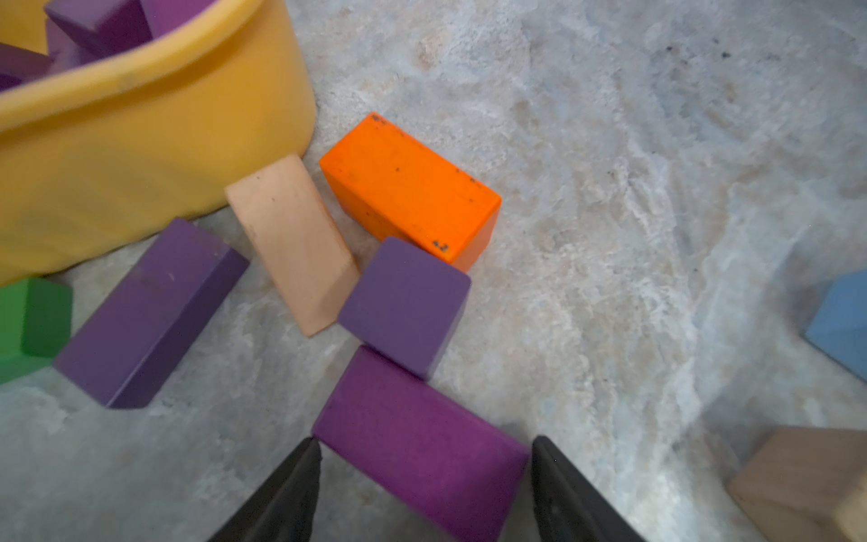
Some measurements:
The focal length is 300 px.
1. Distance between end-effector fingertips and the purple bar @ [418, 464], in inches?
roughly 0.4 in
